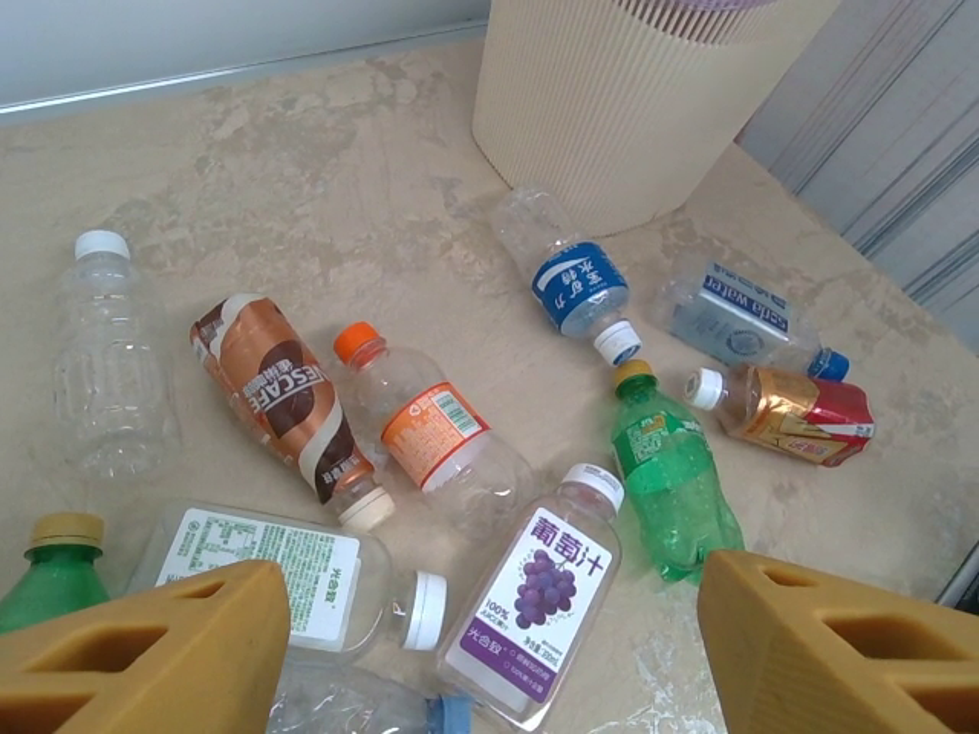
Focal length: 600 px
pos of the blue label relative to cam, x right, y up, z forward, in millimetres (71, 55, 442)
